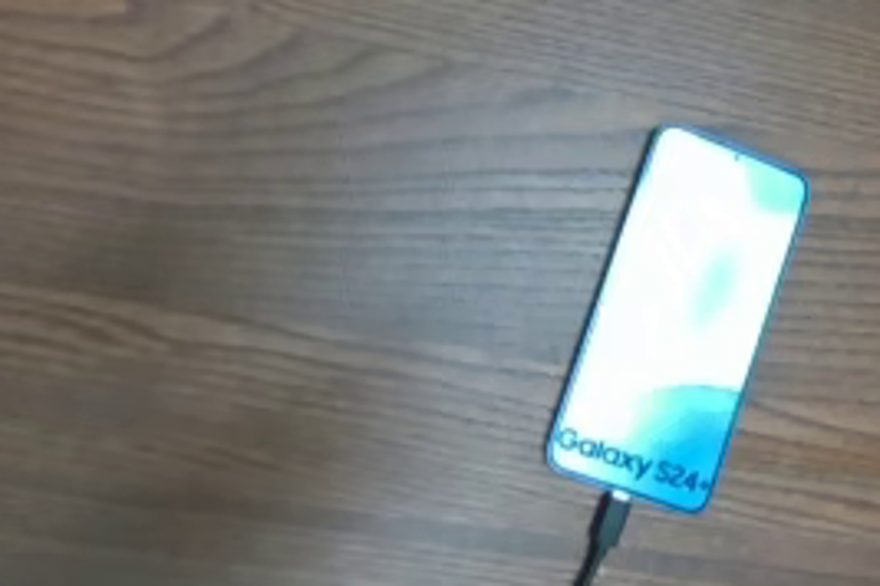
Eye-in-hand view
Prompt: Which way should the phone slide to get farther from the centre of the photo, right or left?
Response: right

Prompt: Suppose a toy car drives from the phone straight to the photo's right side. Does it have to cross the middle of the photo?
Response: no

